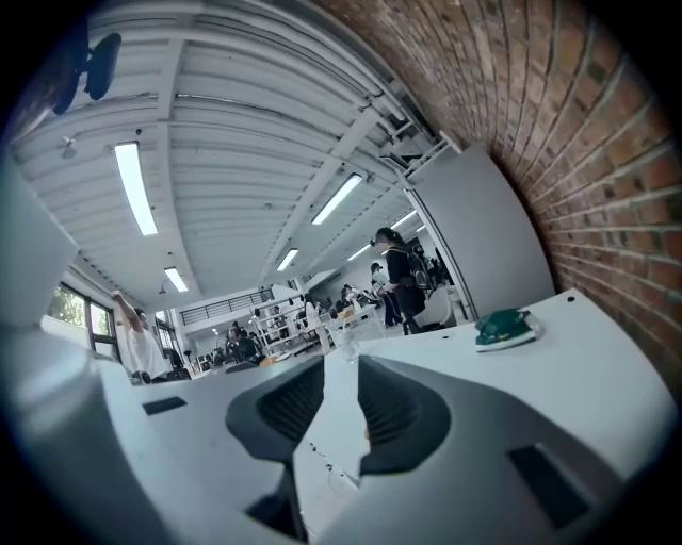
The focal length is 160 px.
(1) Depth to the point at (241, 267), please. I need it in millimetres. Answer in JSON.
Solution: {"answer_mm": 3701}
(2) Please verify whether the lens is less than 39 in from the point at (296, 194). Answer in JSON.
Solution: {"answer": false}
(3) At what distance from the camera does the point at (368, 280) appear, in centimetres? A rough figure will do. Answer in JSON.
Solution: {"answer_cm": 441}
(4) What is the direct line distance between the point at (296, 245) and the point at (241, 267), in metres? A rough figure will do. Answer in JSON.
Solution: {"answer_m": 1.55}
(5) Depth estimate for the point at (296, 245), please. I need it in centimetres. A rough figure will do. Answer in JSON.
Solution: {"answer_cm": 406}
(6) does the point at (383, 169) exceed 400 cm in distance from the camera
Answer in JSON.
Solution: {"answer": false}
